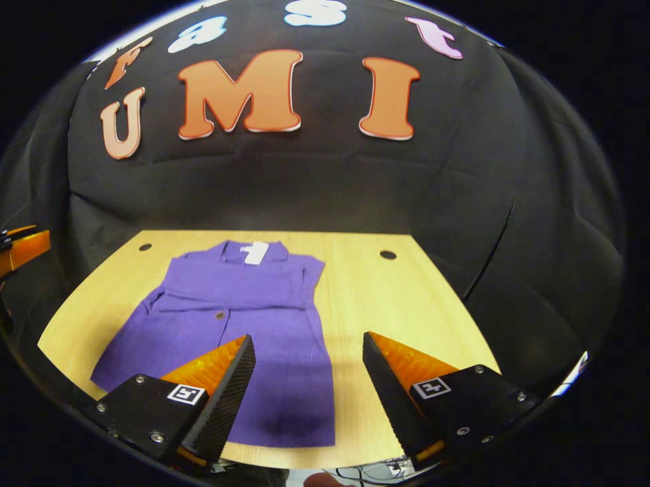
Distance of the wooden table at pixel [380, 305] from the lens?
It's about 450 mm away.
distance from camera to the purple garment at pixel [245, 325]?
Approximately 353 mm.
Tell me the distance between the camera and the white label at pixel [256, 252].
Estimated at 612 mm.
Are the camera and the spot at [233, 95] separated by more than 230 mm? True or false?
True
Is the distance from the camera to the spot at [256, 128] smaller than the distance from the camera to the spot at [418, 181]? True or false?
True
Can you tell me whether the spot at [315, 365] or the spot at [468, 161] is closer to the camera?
The spot at [315, 365] is in front.
